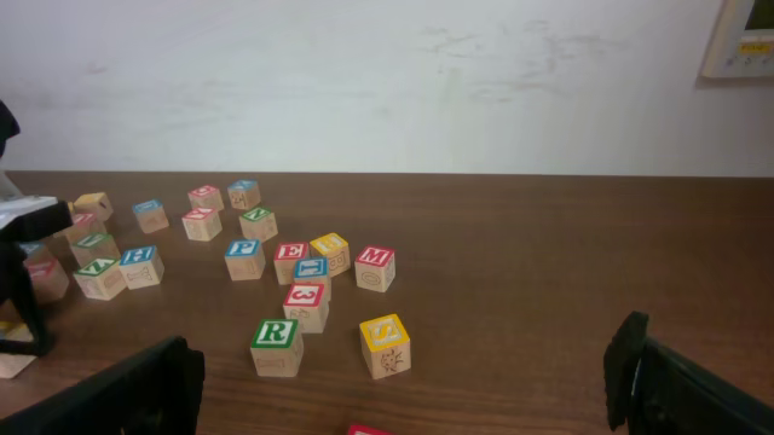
forward distance from fingertips along the gripper's pointing direction to the block at <385, 343> (centimeters) = 14.9
